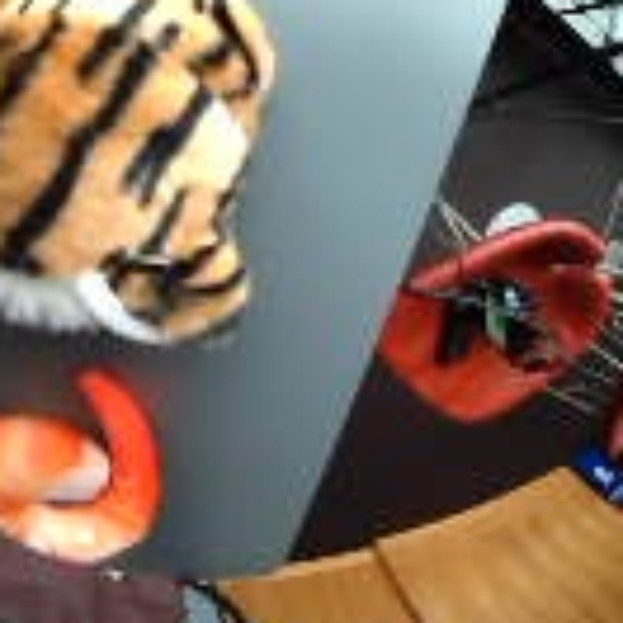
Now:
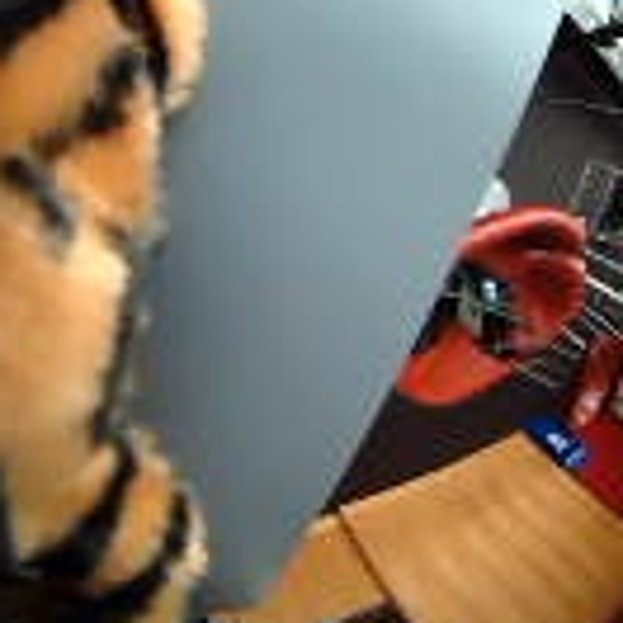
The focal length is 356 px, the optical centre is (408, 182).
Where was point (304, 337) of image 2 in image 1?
[318, 242]
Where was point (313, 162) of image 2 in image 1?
[324, 127]
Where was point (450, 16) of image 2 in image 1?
[402, 43]
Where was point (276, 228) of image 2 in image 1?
[302, 164]
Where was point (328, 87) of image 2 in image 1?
[331, 85]
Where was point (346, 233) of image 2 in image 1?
[344, 172]
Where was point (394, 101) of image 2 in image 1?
[370, 93]
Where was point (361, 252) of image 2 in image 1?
[354, 186]
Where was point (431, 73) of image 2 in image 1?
[392, 76]
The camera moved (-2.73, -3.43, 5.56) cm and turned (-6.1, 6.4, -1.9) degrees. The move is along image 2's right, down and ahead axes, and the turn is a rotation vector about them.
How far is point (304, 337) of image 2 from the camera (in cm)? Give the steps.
Same point in image 1: (318, 242)
Lens distortion: too large to triangulate
Estimated depth ≈ 9.2 cm
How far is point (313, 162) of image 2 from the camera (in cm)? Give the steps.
Same point in image 1: (324, 127)
Lens distortion: small
Without the rotation = (324, 127) rotated by (6.1, -6.4, 1.9) degrees = (281, 81)
Parallax in y = 81 − 162 = -81 px
Pixels from centre = 81 − 182 = -101 px
Depth = (focal length × move down − pixels from centre × move ahead) / parallax = (356 × (-3.43) − (-101) × 5.56) / (-81) = (-1221.08 − (-561.56)) / (-81) = -659.52 / (-81) = 8.1 cm
